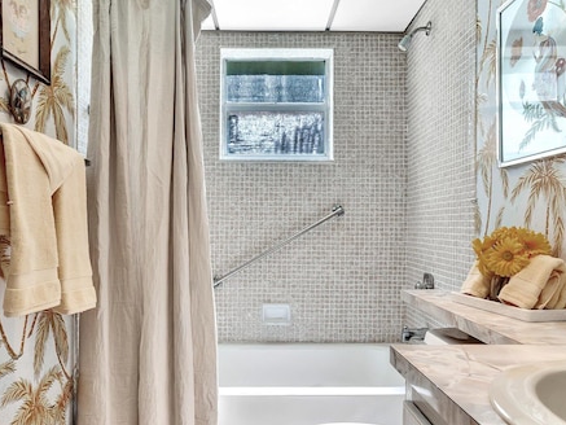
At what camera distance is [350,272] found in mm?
2664

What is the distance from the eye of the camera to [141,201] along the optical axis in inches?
65.6

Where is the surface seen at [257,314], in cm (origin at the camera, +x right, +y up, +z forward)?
(-15, -59, 262)

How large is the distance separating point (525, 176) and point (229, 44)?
182 centimetres

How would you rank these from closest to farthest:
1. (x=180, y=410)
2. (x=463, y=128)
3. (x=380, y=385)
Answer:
(x=180, y=410) → (x=463, y=128) → (x=380, y=385)

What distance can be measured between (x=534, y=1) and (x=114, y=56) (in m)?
1.39

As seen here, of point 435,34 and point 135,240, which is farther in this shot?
point 435,34

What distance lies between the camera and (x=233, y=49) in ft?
8.79

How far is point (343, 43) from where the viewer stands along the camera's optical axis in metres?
2.71

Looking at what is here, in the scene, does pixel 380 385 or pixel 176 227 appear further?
pixel 380 385

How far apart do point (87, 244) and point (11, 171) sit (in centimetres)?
38

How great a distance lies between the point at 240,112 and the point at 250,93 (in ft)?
0.41

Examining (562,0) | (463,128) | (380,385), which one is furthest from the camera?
(380,385)

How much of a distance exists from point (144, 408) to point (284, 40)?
6.78 feet

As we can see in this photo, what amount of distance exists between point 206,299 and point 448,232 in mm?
1135

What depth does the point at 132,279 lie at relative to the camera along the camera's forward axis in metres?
1.66

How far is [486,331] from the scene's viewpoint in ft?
3.46

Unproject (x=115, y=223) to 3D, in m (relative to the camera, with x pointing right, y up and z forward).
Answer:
(-0.62, -0.04, 1.68)

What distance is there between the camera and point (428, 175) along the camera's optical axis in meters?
2.37

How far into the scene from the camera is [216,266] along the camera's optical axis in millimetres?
2634

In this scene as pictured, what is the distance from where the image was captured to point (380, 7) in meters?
2.42

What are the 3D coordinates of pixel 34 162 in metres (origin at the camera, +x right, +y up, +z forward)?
(-0.65, 0.13, 1.20)

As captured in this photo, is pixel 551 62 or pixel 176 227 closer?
pixel 551 62
